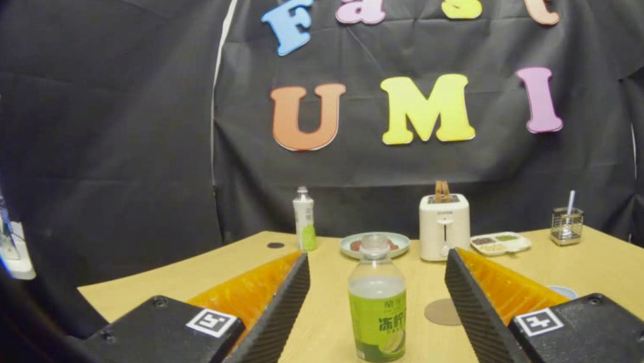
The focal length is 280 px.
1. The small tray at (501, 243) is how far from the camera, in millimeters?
About 573 millimeters
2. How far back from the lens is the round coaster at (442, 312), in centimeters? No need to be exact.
About 35 centimeters
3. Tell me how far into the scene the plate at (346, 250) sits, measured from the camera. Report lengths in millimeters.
About 679 millimeters
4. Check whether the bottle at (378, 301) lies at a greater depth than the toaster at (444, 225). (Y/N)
N
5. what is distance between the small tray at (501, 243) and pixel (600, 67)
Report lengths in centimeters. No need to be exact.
About 94 centimeters
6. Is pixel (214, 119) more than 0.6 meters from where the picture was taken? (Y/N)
Y
